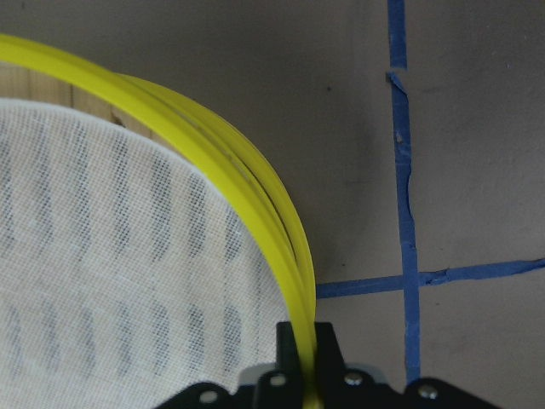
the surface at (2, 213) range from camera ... 0.174 metres
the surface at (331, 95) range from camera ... 0.235 metres
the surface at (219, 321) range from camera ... 0.182 metres
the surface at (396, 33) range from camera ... 0.231 metres
